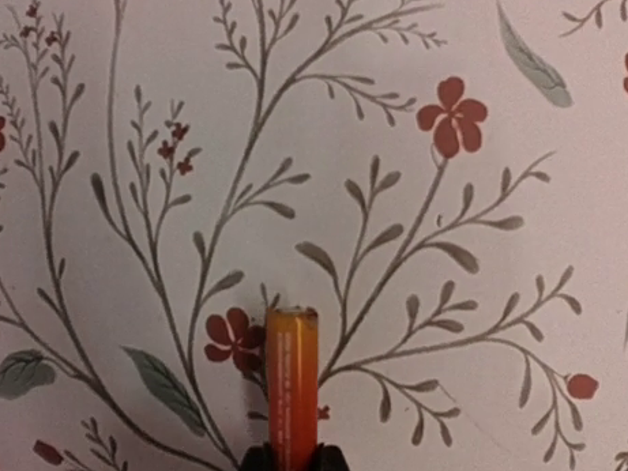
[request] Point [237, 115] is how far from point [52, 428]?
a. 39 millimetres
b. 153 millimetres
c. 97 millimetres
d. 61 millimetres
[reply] c
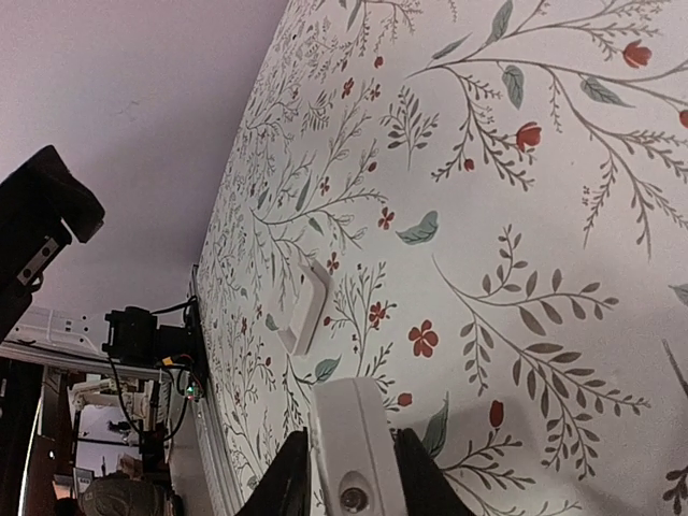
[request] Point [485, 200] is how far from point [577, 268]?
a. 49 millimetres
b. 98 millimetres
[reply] a
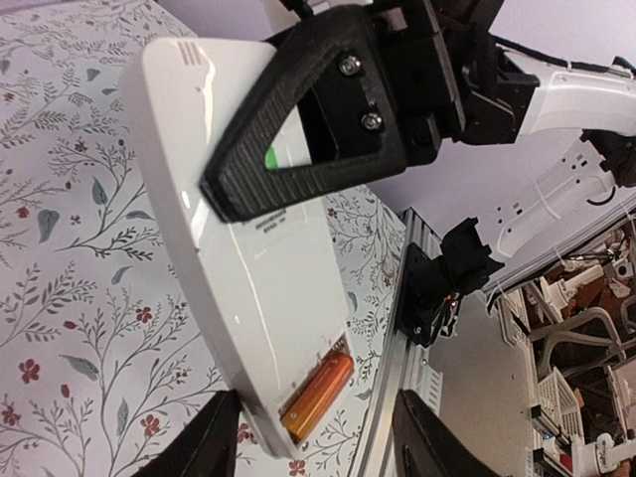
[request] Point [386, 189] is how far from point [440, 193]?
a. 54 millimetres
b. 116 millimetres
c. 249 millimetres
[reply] b
